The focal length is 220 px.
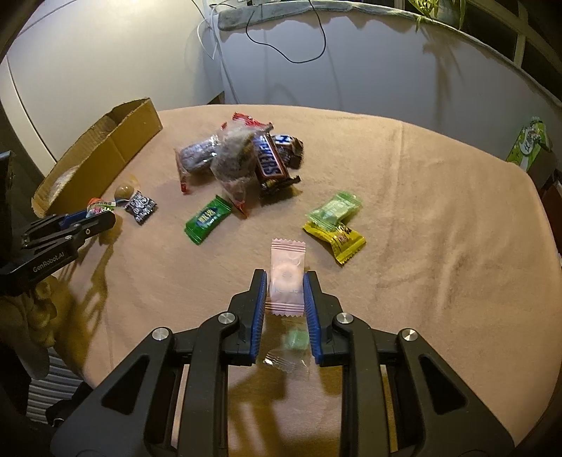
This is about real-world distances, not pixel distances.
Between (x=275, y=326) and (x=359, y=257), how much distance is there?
0.08 m

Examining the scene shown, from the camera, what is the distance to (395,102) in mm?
541

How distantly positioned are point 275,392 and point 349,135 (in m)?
0.26

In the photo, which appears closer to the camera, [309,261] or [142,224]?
[309,261]

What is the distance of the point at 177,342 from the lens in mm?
65

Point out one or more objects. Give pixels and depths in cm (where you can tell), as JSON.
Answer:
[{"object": "pink sachet", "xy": [286, 278], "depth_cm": 11.8}, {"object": "clear-wrapped green candy", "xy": [293, 343]}, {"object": "peach cloth", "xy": [422, 211], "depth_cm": 16.4}]

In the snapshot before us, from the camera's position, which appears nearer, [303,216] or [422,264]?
[422,264]

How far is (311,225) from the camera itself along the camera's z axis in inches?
6.64

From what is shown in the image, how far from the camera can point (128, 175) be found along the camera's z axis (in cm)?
24.8

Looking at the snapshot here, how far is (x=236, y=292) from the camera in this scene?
0.481 ft

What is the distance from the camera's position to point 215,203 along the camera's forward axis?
193mm

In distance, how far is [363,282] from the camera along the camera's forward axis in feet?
0.46

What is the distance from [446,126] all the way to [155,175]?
807 mm

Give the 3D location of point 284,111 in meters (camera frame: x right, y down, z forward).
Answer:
(0.005, -0.157, 0.281)

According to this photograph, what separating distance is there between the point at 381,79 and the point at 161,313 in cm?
73.5

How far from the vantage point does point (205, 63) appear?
555 millimetres

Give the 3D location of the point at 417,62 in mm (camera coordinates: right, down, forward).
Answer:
(394, -462, 401)
